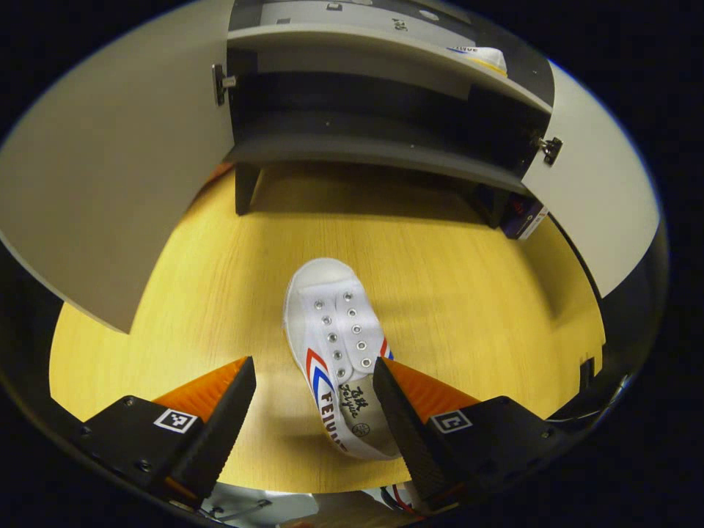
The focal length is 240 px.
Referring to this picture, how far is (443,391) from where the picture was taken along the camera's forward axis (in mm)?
100

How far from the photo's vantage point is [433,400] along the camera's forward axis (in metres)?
0.09

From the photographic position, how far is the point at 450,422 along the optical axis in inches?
2.58

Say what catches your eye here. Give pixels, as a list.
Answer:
- wooden floor [469,293]
- shoe cabinet [374,139]

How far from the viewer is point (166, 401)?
64mm

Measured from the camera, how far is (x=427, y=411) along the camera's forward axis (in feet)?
0.27

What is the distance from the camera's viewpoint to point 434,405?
86 millimetres

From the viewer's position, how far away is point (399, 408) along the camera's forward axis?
0.300ft
